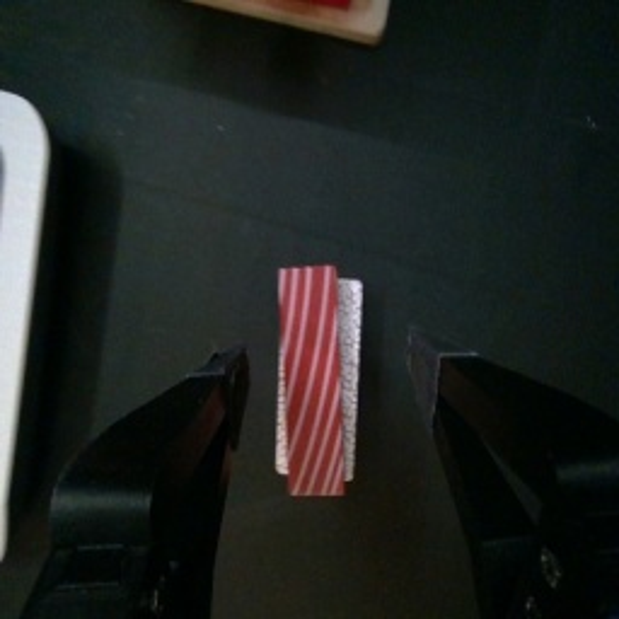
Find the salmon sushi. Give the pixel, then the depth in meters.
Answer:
(315, 371), 0.163 meters

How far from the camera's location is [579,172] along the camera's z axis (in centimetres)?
17.4

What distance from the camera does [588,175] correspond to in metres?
0.173

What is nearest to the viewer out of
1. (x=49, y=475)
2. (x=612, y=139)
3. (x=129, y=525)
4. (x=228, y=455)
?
(x=129, y=525)

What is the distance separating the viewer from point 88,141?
20.7 centimetres

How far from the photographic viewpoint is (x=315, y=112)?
0.623ft

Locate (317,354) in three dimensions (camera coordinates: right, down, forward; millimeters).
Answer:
(4, 14, 162)

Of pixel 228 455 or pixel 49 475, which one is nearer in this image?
pixel 228 455

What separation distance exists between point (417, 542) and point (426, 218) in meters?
0.120

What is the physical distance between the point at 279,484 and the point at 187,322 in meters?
0.080

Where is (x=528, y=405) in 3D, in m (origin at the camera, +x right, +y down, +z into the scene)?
(0.050, 0.016, 0.087)

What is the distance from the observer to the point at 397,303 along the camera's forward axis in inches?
7.33

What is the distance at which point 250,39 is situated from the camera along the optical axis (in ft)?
0.635

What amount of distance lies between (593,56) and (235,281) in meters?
0.186

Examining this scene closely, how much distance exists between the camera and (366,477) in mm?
190

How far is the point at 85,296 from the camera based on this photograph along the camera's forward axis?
0.209m

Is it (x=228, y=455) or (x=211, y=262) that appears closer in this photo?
(x=228, y=455)

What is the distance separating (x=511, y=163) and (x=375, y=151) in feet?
0.208
